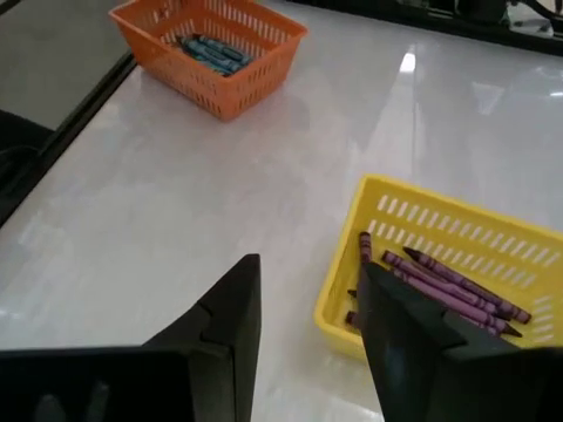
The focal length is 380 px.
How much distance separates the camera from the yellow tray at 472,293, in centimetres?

25.8 centimetres

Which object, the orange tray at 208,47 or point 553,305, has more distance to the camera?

the orange tray at 208,47

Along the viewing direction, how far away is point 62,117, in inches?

13.4 inches

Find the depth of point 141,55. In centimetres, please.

37.5 centimetres

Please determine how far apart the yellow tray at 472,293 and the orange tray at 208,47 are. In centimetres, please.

34.7 centimetres

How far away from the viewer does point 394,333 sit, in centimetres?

8.3 centimetres

